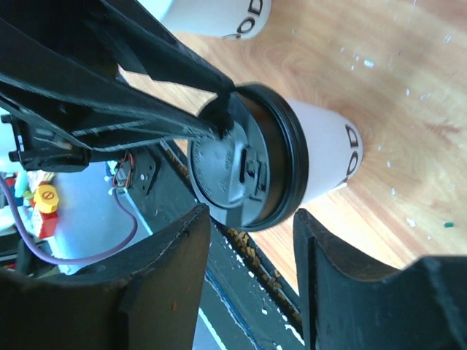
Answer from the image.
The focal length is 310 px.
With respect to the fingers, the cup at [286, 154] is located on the right.
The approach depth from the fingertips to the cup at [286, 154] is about 2.7 centimeters.
